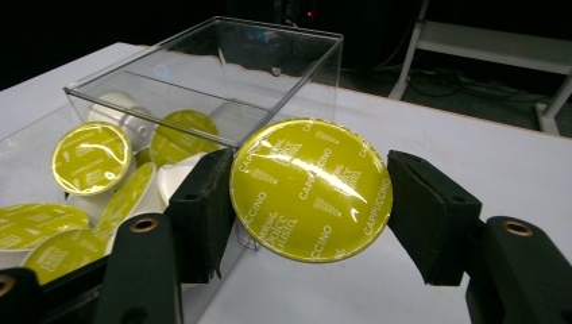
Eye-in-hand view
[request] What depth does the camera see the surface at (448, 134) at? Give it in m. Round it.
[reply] ~0.35m
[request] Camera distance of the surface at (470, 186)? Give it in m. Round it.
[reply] ~0.29m
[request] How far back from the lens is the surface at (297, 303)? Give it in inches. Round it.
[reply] ~8in
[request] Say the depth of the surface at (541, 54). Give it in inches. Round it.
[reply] ~57in
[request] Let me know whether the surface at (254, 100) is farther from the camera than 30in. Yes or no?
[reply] no
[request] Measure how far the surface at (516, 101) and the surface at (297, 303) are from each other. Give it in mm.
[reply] ~2022mm
